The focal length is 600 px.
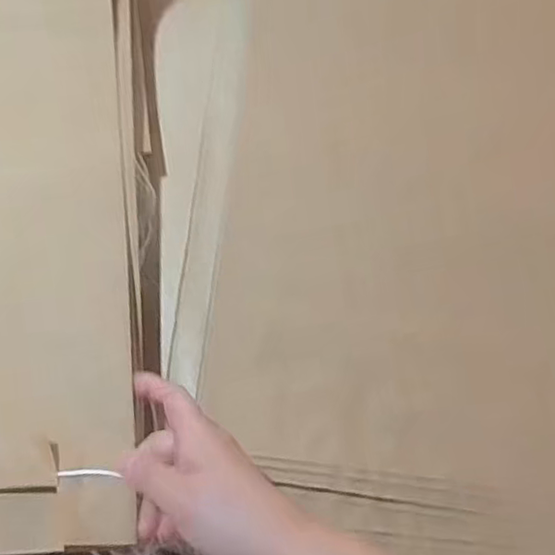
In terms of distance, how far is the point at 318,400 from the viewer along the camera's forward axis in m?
0.439

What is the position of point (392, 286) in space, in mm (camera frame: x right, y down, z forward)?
(83, 7, 487)

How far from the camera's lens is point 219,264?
0.478 m

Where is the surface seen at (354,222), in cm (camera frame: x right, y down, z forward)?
(5.7, -4.5, 50.4)

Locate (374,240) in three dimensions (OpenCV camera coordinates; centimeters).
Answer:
(7.2, -3.0, 50.1)

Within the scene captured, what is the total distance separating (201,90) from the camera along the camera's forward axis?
54.3 centimetres

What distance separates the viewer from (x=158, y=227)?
48.8 cm

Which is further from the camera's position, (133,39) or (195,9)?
(195,9)

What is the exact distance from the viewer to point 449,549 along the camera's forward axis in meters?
0.413

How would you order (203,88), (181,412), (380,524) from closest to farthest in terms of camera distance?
(181,412), (380,524), (203,88)

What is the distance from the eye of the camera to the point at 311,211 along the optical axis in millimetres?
502

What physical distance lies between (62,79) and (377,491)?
1.295ft

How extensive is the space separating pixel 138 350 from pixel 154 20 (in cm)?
34.2

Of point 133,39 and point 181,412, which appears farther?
point 133,39

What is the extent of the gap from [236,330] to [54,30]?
11.79 inches

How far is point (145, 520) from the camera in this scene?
34.8 cm

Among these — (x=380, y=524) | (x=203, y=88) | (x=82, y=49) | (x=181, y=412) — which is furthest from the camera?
(x=203, y=88)

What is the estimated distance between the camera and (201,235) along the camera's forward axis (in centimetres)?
48.8

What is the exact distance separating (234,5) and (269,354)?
0.351 m

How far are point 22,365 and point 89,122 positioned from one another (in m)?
0.201

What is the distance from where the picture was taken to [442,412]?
0.444 metres

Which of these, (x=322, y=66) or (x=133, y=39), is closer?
(x=133, y=39)

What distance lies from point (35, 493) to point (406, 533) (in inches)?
9.35
